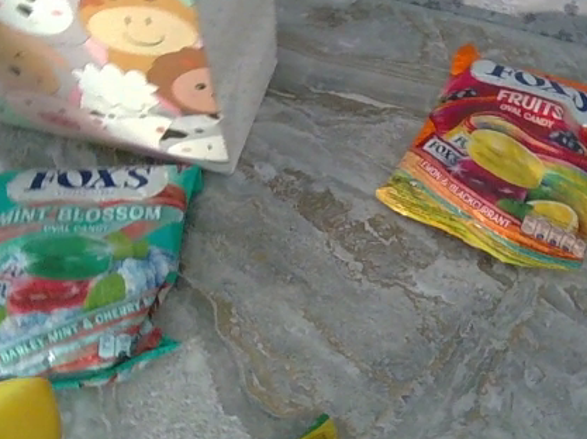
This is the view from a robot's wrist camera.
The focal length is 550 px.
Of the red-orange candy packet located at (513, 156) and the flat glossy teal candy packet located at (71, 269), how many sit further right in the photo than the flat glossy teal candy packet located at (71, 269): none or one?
one

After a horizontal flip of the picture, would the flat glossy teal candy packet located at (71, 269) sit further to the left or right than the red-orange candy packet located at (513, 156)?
right

